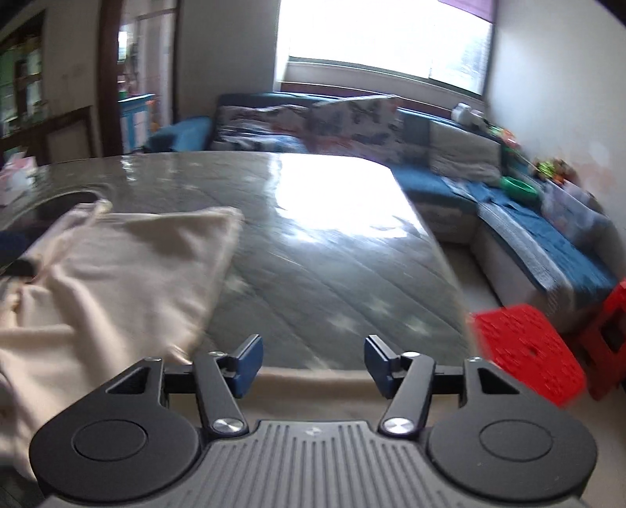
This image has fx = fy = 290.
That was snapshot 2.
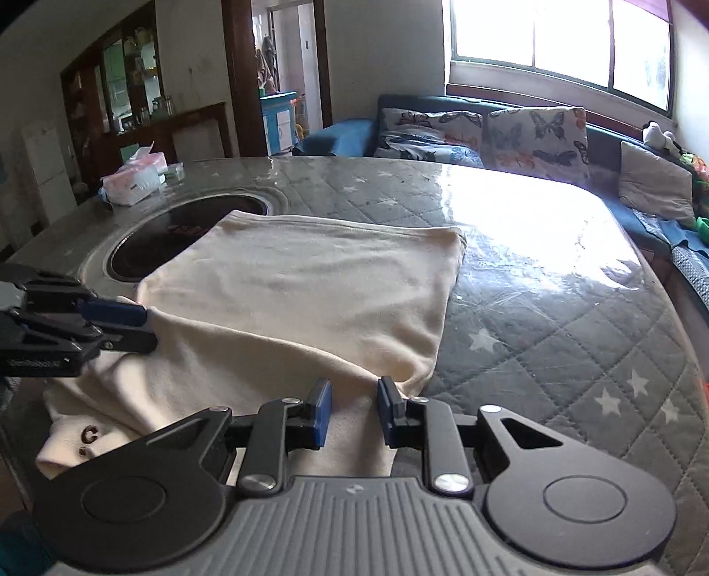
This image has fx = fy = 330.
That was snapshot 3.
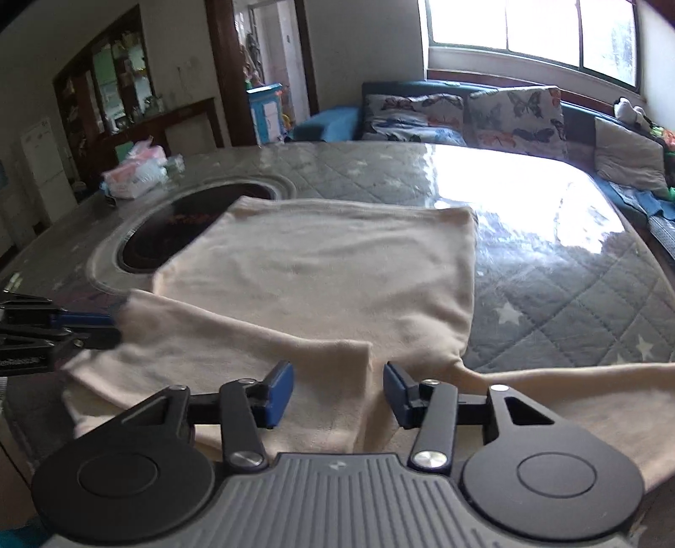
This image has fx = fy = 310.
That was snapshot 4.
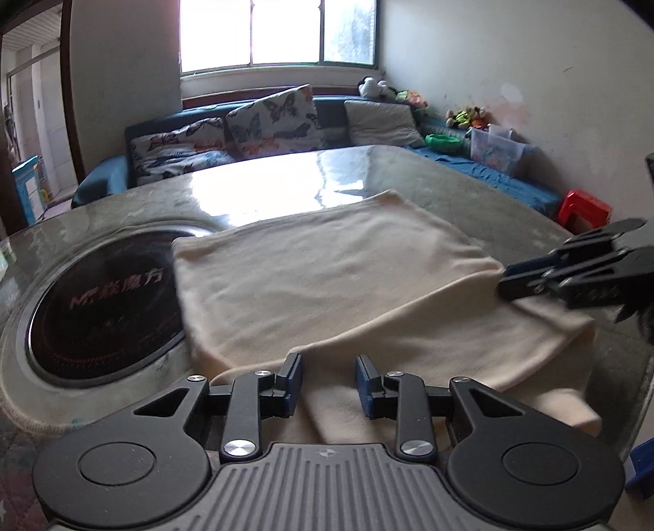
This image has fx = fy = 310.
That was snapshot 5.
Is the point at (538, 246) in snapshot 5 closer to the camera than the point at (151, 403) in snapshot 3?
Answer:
no
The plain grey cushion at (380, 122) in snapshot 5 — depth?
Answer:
196.5 cm
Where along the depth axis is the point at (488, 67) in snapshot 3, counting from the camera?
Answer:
180.6 cm
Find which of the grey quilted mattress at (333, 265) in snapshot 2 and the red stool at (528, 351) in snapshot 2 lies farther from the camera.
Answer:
the red stool
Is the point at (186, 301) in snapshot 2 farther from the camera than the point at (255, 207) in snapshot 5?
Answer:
no
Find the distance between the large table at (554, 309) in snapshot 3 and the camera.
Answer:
22.7 cm
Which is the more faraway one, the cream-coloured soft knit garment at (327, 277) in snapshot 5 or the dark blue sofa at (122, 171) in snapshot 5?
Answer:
the dark blue sofa
